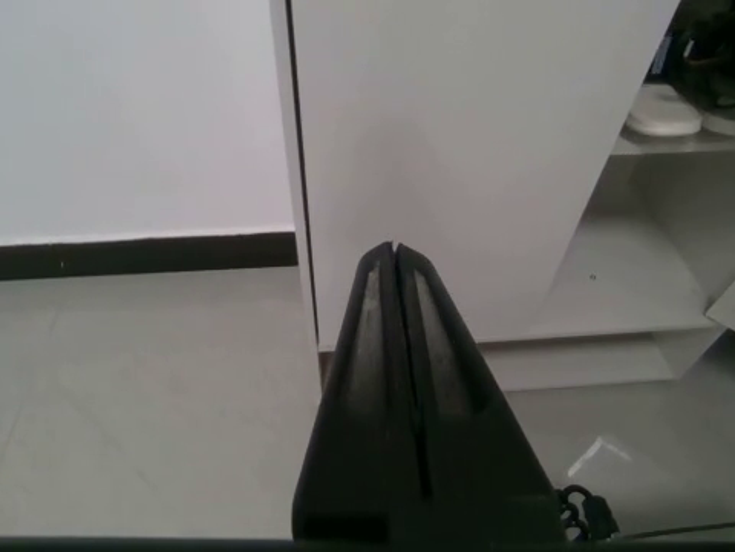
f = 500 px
The spot at [539, 256] closer than 8.5 in to the lens? No
The spot at [668, 184] closer than 20 in to the lens? No
The spot at [100, 390] closer than 12 in to the lens? No
The spot at [579, 201] closer than 40 in to the lens? Yes
The spot at [189, 368] closer than 60 in to the lens? Yes
The spot at [101, 161] closer than 70 in to the lens? Yes
Estimate how far the spot at [101, 161] lies from the spot at [329, 100] in the physical scene. In inches, please. Leave out the unit. 19.5
please estimate depth for the spot at [329, 100]
In inches, please. Leave out the unit. 14.1
